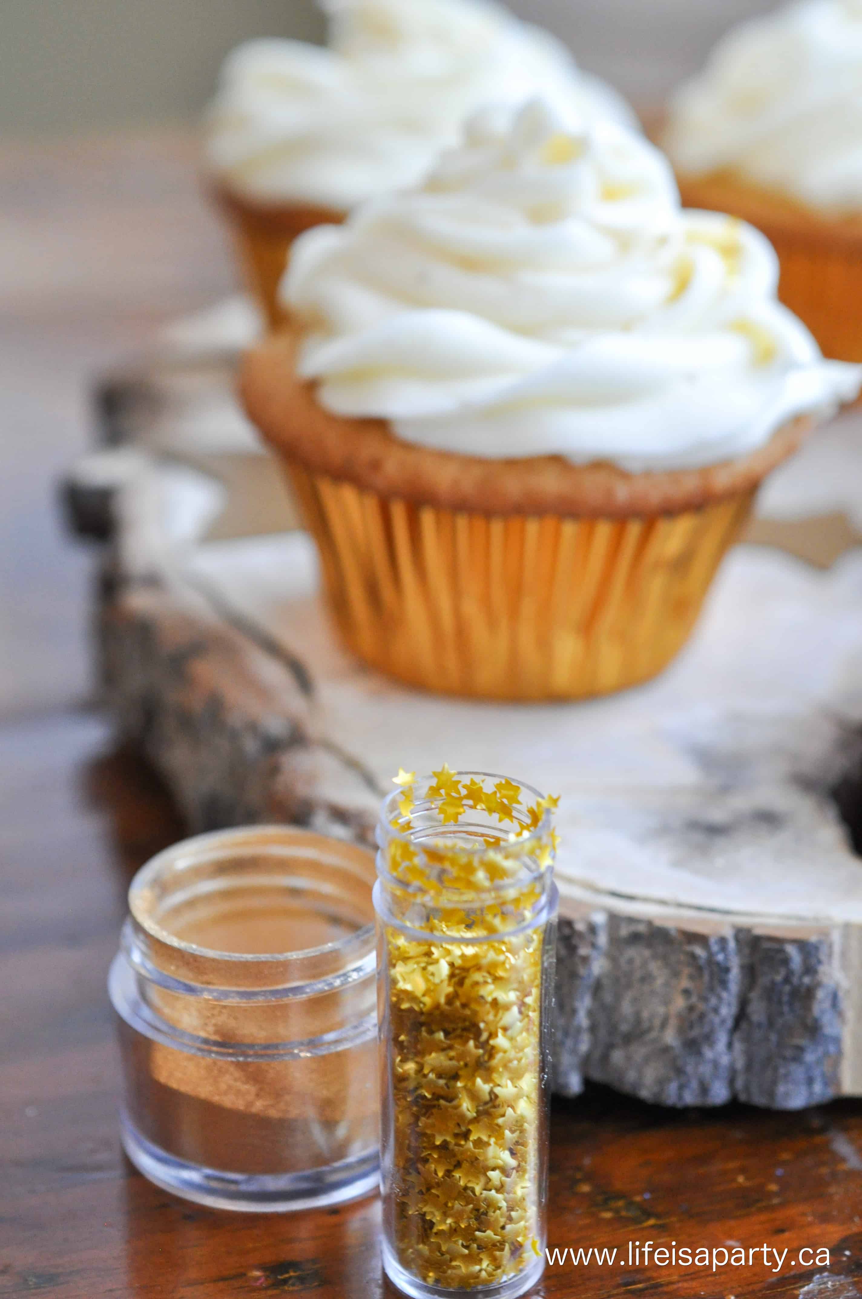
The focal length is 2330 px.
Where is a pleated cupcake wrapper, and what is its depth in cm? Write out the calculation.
Location: (510, 590)
Opposite edges: (324, 578), (701, 602)
Span in pixels = sqrt((701 - 324)**2 + (602 - 578)**2) = 378 px
Actual span ~ 5.3 cm
Depth = focal length * actual span / span in pixels = 2330 * 5.3 / 378 = 32.7 cm
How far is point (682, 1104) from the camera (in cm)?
28.3
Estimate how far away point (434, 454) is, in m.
0.308
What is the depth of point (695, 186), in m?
0.433
